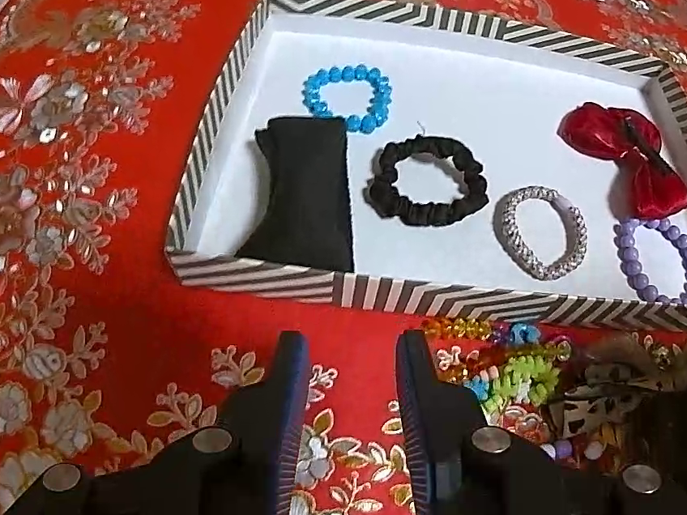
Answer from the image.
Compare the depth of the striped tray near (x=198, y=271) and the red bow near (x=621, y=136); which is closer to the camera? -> striped tray
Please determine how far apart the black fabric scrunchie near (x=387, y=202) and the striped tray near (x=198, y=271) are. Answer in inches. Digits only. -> 4.2
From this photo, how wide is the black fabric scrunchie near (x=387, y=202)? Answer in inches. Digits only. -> 2.6
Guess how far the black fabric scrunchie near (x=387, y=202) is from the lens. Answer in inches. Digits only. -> 10.6
